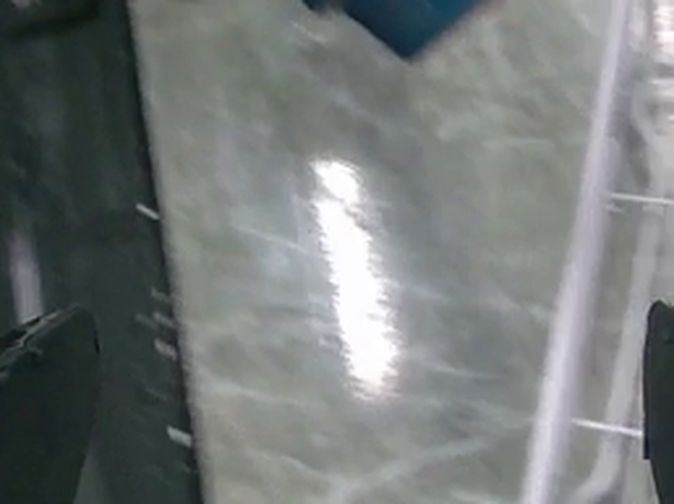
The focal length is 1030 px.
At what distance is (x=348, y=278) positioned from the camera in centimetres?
44.7

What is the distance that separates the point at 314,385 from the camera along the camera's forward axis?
44.2 cm

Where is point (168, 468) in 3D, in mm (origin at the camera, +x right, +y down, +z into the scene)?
(-72, 93, 452)

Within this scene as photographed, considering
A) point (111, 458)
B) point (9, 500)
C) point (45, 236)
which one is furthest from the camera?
point (45, 236)

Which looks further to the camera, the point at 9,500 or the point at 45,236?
the point at 45,236

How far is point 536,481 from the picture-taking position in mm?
269

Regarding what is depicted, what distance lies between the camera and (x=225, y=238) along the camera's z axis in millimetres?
468

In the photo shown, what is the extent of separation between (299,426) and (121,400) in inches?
3.28

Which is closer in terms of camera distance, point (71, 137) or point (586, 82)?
point (586, 82)

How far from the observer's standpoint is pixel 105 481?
458mm

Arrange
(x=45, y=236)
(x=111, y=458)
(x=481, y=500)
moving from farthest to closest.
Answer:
(x=45, y=236)
(x=111, y=458)
(x=481, y=500)

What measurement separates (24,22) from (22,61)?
20 millimetres

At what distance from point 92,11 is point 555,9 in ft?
0.741

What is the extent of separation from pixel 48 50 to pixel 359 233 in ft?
0.616

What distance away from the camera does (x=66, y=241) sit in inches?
19.18

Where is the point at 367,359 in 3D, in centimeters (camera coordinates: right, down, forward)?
(1.3, 4.5, 43.7)

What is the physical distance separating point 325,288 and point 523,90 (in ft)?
0.401

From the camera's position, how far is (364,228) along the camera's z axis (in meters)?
0.450

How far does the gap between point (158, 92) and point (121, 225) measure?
6.7 centimetres

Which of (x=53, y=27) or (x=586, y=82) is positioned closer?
(x=586, y=82)

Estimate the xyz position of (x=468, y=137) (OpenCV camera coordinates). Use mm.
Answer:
(58, -50, 444)

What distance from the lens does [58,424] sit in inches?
5.32

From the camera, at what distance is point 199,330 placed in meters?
0.462
